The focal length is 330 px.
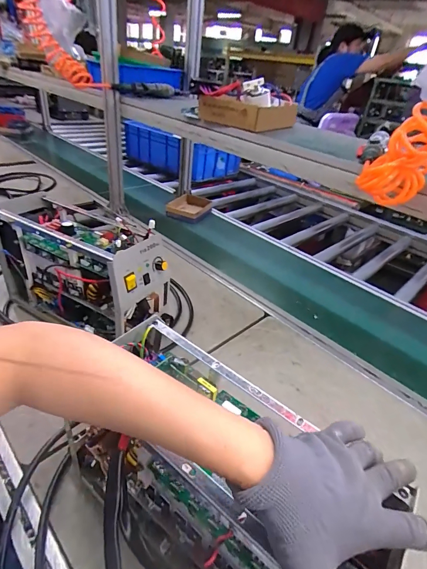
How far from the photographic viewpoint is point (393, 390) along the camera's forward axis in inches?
26.94

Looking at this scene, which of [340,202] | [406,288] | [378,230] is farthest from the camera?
[340,202]

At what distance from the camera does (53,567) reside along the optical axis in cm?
39.9

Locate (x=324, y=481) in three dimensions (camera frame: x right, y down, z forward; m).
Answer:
(0.076, 0.136, 0.225)

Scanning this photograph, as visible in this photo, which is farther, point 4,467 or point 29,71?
point 29,71

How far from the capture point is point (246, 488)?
0.716 feet

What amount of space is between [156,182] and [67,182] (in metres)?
0.428

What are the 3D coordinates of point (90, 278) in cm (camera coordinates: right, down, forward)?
(-22.7, -1.0, 60.4)

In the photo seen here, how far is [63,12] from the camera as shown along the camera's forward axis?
128.9cm

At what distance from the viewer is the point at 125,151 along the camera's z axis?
213.7 cm

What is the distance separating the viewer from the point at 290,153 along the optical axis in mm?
694

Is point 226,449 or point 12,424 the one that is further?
point 12,424

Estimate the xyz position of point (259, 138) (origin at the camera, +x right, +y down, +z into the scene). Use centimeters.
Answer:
(11.0, -34.8, 77.9)

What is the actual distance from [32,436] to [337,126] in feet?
5.837

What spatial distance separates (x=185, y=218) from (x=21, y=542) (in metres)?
1.075

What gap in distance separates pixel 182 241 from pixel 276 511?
1029 mm

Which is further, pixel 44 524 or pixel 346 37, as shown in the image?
pixel 346 37

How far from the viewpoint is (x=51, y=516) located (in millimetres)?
437

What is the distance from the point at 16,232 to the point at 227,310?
50.3 cm

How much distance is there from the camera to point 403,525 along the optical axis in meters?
0.236

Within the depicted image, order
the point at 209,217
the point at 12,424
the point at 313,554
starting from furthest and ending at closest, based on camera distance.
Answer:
the point at 209,217 → the point at 12,424 → the point at 313,554

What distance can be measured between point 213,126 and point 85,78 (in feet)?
1.728

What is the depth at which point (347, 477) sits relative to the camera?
241 mm
